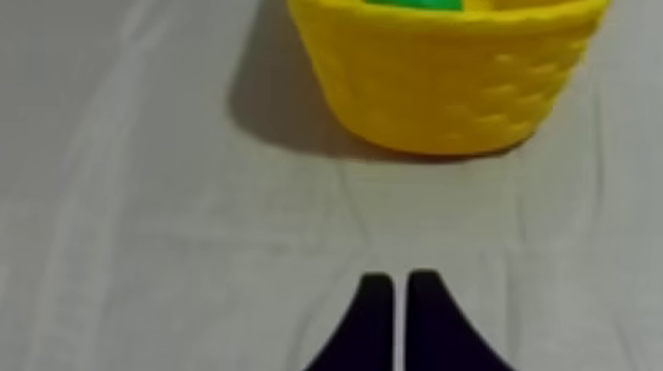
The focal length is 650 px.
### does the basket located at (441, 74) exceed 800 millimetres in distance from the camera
no

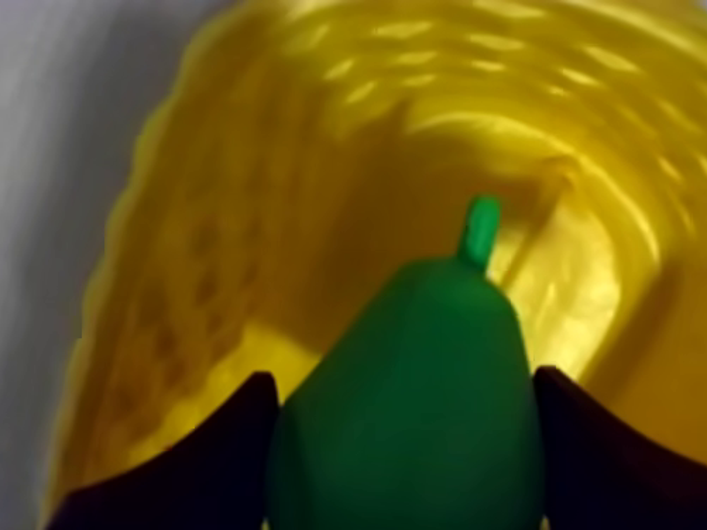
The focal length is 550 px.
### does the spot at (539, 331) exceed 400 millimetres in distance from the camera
no

